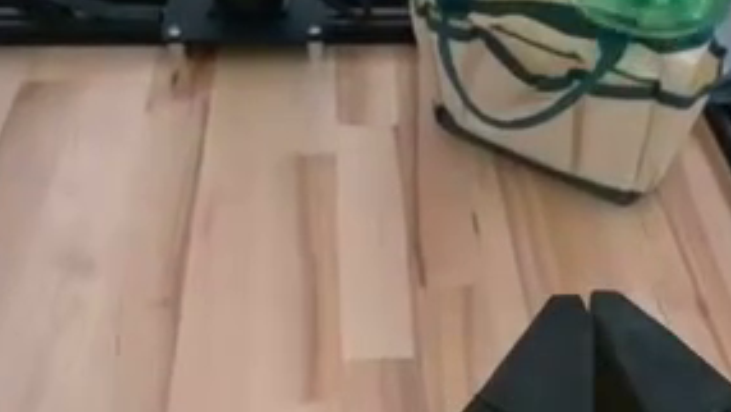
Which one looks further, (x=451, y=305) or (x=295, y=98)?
(x=295, y=98)

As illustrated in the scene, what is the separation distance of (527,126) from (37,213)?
0.321 meters

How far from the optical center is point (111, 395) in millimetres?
475

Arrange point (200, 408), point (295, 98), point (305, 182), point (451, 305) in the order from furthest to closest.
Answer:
point (295, 98)
point (305, 182)
point (451, 305)
point (200, 408)

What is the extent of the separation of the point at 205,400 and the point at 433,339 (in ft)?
0.428

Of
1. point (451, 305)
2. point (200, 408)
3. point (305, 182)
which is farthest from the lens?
point (305, 182)

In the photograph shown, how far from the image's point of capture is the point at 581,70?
1.619 ft

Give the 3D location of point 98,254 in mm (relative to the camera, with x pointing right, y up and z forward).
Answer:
(-160, -29, 544)

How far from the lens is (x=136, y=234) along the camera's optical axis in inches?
21.86

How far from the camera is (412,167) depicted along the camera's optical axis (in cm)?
59.7

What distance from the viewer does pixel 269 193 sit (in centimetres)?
57.9

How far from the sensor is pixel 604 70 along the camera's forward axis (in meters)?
0.478

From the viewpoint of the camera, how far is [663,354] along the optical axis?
0.266 ft

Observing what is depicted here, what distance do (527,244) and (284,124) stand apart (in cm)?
20.6

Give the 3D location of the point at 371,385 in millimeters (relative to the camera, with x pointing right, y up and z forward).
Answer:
(6, -100, 474)

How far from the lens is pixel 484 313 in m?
0.507

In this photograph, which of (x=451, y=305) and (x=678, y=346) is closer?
(x=678, y=346)

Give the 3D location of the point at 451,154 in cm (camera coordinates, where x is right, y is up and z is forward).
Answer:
(6.5, 3.8, 60.5)

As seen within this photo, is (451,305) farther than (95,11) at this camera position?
No

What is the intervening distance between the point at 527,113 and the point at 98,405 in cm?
30.6

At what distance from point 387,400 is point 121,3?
429 mm

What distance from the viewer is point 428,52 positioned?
1.905 feet

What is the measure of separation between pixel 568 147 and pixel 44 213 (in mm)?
342
